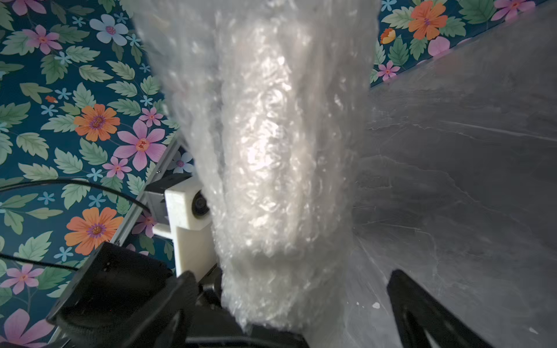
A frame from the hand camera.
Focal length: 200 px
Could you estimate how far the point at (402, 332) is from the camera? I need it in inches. 3.3 in
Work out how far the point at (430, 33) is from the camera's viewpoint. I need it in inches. 17.7 in
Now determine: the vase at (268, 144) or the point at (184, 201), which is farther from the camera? the point at (184, 201)
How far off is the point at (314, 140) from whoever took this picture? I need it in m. 0.073 m
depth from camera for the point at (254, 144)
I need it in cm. 7.4 cm
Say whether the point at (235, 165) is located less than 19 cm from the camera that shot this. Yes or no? yes
